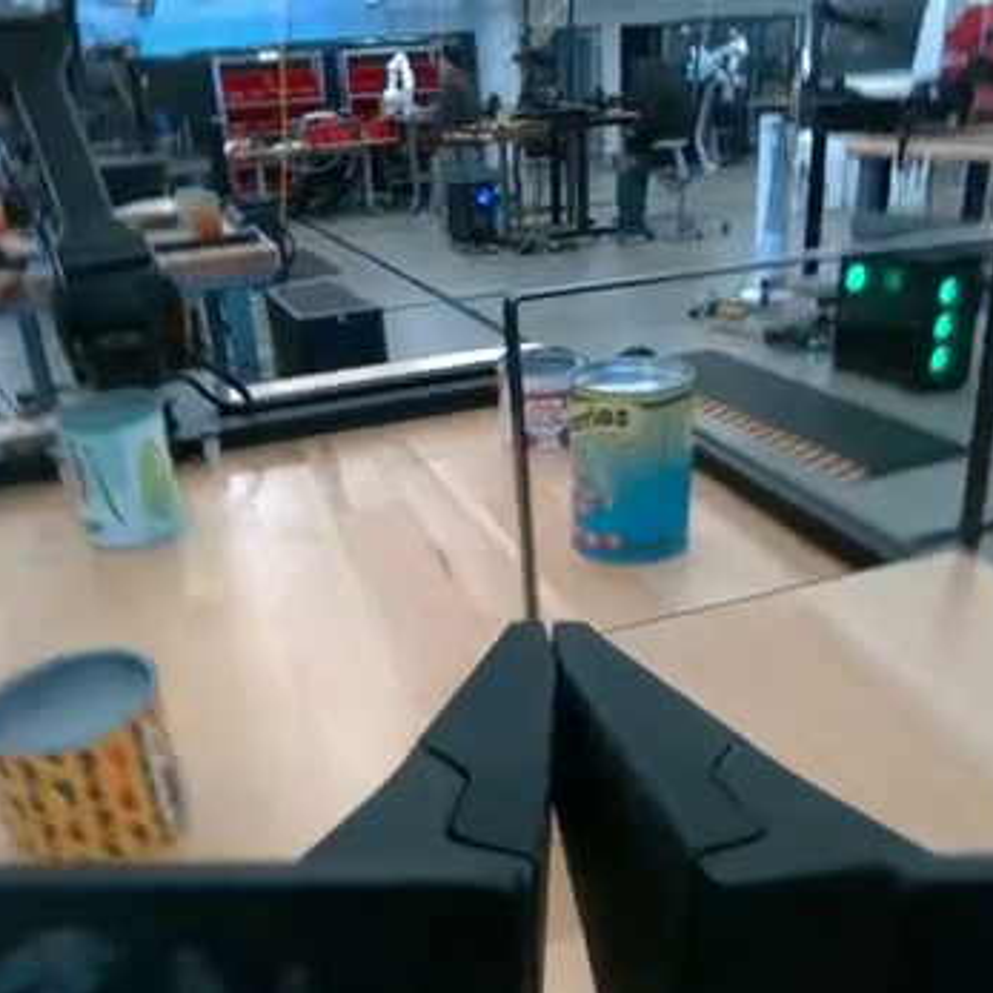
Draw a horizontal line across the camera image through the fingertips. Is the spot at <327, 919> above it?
no

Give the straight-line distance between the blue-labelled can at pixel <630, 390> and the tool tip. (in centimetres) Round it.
38 cm

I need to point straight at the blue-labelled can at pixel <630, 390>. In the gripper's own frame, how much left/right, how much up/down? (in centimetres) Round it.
7 cm right, 5 cm down

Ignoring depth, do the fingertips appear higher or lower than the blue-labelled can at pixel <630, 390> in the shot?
lower

